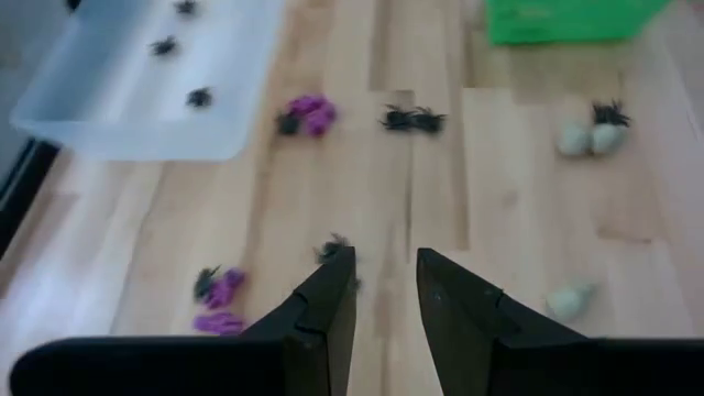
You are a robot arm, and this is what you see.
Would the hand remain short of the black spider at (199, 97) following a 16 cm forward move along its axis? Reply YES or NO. YES.
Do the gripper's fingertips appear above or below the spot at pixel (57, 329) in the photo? Above.
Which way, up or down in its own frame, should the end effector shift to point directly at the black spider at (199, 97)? Up.
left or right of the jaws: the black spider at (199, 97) Left.
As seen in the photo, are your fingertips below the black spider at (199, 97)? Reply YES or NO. YES.
